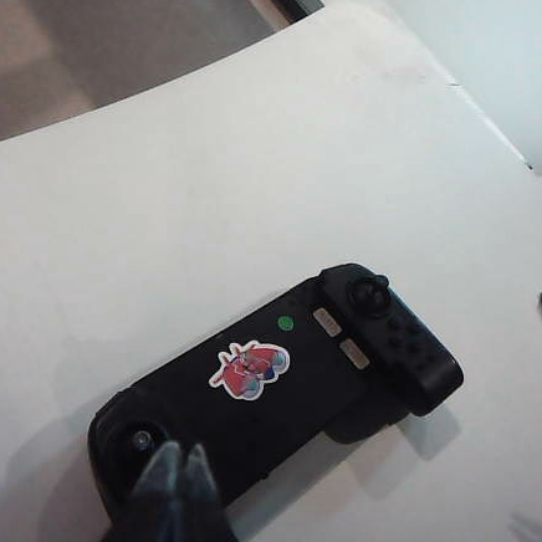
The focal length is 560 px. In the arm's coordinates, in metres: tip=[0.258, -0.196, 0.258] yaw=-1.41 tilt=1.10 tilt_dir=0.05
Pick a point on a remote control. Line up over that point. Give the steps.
Remote control: pixel (275, 387)
Going straight down, the gripper lands: below the picture
Offset right in the picture ≈ 0.080 m
Offset up in the picture ≈ 0.090 m
Picture right, in the arm's axes = (cos(yaw), sin(yaw)) = (cos(-1.41), sin(-1.41)) = (0.160, -0.987)
Picture up, in the arm's axes = (-sin(yaw), cos(yaw)) = (0.987, 0.160)
Move = offset right × picture right + offset up × picture up = 0.080 × (0.160, -0.987) + 0.090 × (0.987, 0.160) = (0.102, -0.065) m
New position = tip + move = (0.258, -0.196) + (0.102, -0.065) = (0.360, -0.261) m
Distance to move = √(0.102² + (-0.065)²) = 0.121 m
Lined up already (within 0.02 m)? 0.121 ≥ 0.02, so no
